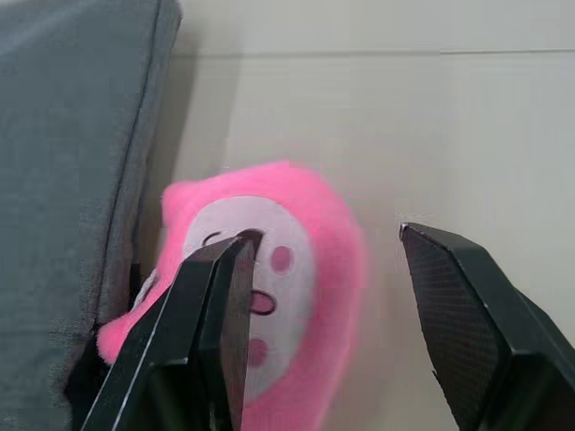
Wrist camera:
Question: Could you estimate how far point (238, 111) is from the camera? Tell me briefly.
Answer: About 232mm from the camera.

Question: Say the depth of point (9, 296). Tell me briefly.
Answer: The depth is 141mm.

Question: Could you estimate how far point (218, 72) is from the camera? Tell me briefly.
Answer: About 249mm.

Question: how far away is point (324, 264) from the camera in this shot
Tell me briefly.
Answer: Depth: 116mm.

